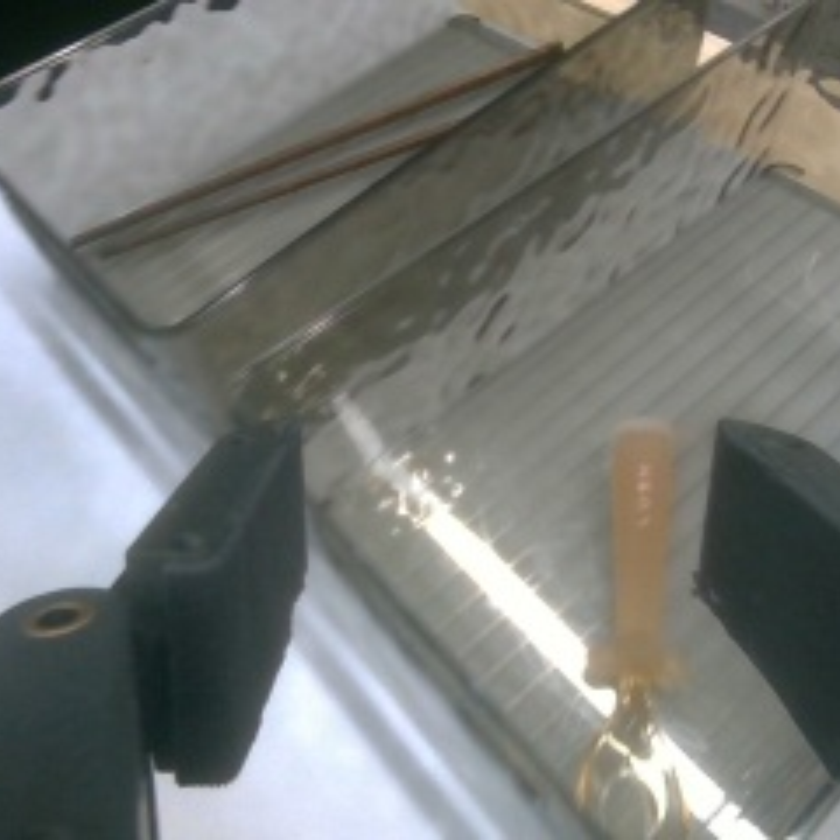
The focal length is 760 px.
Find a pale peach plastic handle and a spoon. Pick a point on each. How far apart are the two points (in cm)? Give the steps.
Pale peach plastic handle: pixel (645, 439), depth ≈ 24.1 cm
Spoon: pixel (631, 796), depth ≈ 19.8 cm
Difference across the image ≈ 9.4 cm
Depth difference = 24.1 - 19.8 = 4.3 cm
Straight-line distance = √(difference across the image² + depth difference²) = √(9.4² + 4.3²) = 10.3 cm
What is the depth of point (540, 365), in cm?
27.8
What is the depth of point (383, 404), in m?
0.243
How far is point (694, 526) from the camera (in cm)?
24.0
